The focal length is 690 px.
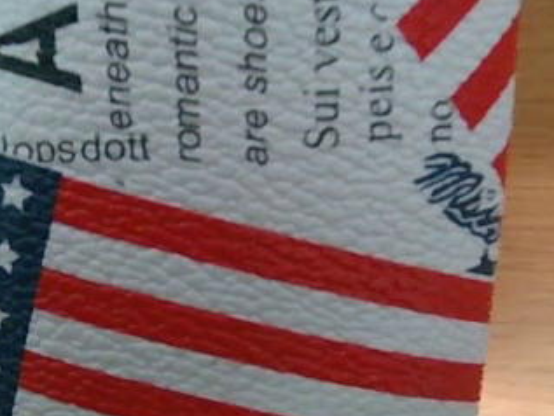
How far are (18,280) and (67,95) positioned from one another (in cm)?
1.7

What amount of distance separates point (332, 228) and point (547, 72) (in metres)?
0.08

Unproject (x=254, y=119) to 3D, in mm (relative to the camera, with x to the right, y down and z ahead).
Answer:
(-2, -7, 58)

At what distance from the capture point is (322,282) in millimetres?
62

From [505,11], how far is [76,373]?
0.05 m

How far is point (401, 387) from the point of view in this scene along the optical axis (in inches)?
2.57

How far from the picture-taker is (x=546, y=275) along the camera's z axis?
136 mm

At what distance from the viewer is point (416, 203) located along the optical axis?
0.06 m

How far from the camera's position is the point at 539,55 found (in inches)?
5.03

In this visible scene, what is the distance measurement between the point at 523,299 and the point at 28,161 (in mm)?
109

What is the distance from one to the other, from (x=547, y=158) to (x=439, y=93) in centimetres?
7.9

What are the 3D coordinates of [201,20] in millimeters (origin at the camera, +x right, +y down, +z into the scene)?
(-6, -15, 56)

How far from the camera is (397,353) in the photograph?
65 mm

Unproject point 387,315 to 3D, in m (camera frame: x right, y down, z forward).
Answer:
(0.010, 0.010, 0.064)

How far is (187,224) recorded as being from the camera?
0.191 feet

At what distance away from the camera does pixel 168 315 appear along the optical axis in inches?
2.34

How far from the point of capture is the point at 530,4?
126mm
